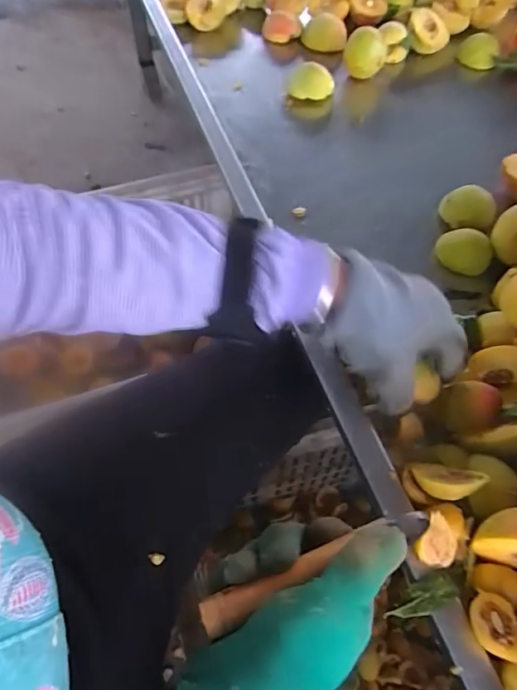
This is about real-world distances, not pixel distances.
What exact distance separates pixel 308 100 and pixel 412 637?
2.415ft

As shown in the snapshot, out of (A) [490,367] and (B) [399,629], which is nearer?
(A) [490,367]

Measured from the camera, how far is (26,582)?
227 millimetres

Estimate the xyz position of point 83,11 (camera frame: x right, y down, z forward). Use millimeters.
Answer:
(-568, -1080, 1630)

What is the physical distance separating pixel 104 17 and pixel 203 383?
5.617ft

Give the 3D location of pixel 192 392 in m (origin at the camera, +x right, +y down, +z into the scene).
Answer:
(-0.057, 0.042, 0.420)

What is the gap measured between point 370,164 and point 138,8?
3.193 feet

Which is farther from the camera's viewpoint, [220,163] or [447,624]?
[220,163]

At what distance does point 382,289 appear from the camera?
32.9cm

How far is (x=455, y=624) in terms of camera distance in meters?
0.29

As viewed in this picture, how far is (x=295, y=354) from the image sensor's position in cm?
42.6

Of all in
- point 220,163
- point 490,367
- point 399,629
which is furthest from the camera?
point 399,629

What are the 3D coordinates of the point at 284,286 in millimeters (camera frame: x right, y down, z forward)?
(16, -36, 301)

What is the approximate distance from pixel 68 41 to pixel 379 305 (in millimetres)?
1628

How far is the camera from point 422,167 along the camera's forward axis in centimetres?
57.8

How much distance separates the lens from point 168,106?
142.1 centimetres

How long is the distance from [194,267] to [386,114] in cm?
52.5

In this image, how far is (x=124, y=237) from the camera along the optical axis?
0.28 m

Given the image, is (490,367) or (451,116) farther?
(451,116)

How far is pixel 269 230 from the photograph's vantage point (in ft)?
1.01

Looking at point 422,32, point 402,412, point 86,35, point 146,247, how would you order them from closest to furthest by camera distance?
point 146,247 → point 402,412 → point 422,32 → point 86,35

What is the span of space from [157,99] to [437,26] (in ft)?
3.07

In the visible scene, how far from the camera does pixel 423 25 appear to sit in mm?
748
